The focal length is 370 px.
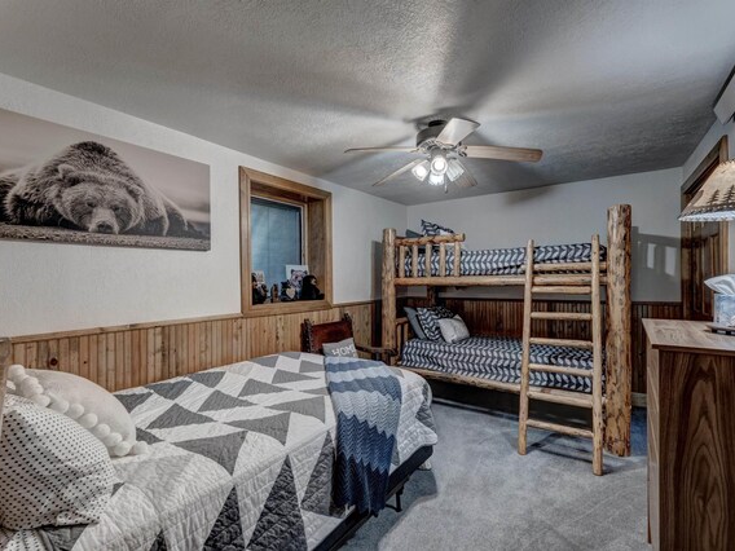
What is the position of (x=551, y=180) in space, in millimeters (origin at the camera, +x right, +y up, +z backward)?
(1976, 1016, -3858)

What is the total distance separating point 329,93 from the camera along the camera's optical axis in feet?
6.78

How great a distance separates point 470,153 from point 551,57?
822 mm

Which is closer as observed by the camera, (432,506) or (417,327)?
(432,506)

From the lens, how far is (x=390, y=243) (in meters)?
4.05

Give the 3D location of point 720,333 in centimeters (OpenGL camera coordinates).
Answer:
(118, -19, -118)

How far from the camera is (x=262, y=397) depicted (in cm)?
210

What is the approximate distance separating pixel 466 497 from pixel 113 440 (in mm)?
1892

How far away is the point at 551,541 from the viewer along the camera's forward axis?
181 centimetres

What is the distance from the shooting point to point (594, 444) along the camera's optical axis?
8.02 ft

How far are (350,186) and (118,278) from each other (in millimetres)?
2442

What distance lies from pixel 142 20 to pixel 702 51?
7.78 feet

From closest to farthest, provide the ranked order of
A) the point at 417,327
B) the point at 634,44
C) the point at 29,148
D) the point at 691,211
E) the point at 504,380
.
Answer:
the point at 691,211, the point at 634,44, the point at 29,148, the point at 504,380, the point at 417,327

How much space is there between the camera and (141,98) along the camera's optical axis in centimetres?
215

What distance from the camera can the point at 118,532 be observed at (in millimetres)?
1052

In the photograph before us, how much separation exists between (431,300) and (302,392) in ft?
9.44

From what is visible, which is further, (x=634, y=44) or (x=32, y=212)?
(x=32, y=212)

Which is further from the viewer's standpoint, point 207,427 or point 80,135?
point 80,135

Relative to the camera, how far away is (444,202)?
4.86 m

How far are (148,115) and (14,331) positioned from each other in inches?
55.8

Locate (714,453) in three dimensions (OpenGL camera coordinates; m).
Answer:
(0.94, -0.48, -0.95)

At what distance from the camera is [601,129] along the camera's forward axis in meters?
2.53

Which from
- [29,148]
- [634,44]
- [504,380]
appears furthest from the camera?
[504,380]
